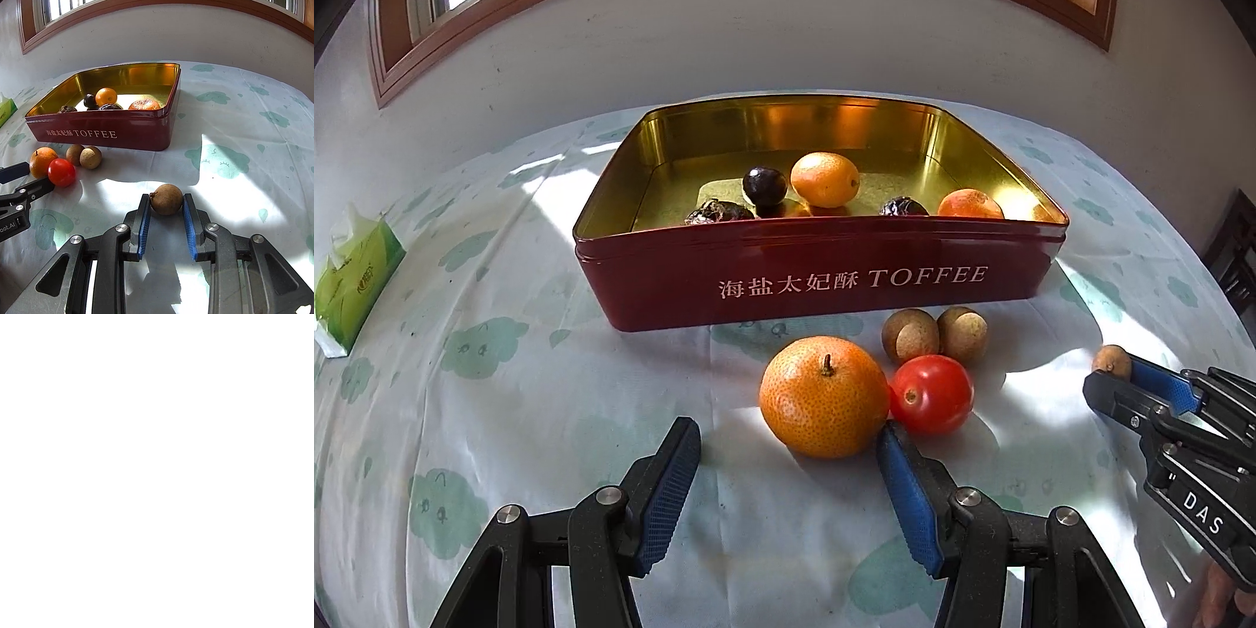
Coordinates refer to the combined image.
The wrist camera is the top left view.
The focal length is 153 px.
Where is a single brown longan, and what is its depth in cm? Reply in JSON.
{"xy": [166, 199], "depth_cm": 10.7}
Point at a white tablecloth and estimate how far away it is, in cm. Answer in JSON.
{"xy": [253, 130], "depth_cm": 19.0}
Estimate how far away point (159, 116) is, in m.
0.136
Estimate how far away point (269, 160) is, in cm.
15.5
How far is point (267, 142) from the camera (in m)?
0.174
